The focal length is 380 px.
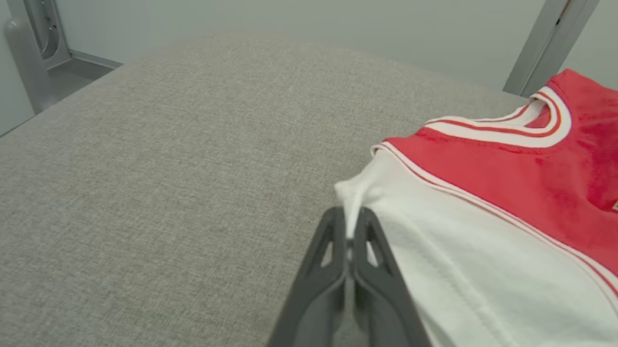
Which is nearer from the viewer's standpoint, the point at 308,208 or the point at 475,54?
the point at 308,208

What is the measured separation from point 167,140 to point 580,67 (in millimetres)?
669

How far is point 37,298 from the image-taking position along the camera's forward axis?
15.8 cm

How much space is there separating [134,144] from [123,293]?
10.8cm

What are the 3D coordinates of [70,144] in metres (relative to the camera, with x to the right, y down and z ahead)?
(-0.145, -0.018, 0.239)

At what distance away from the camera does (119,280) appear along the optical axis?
166 mm

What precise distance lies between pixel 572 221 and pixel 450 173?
0.240ft

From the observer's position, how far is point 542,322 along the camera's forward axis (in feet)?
0.411

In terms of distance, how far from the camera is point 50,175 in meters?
0.215

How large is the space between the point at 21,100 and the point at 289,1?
494 millimetres

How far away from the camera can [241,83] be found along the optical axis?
30.7 cm

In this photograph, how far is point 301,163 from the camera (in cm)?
23.2

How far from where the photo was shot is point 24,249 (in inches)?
6.94

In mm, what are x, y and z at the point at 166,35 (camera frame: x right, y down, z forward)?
(-297, -289, 825)

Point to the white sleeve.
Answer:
[498,296]

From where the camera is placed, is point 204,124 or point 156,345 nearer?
point 156,345

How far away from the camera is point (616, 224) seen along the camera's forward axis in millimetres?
197

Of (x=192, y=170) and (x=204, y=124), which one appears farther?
(x=204, y=124)
